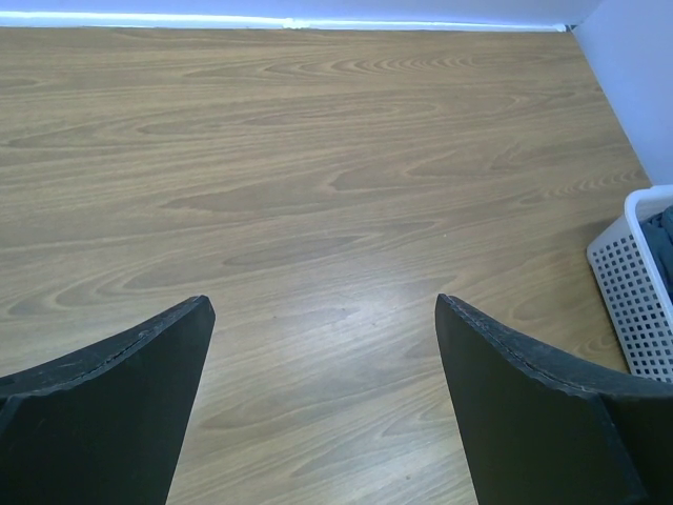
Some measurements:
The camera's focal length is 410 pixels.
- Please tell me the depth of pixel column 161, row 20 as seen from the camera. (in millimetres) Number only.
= 491
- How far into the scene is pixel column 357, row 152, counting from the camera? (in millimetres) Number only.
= 516
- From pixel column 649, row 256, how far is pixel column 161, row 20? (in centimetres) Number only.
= 63.1
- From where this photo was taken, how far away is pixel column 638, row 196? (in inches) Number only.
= 19.1
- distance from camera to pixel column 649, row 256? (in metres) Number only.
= 0.457
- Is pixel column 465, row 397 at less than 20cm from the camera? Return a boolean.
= True
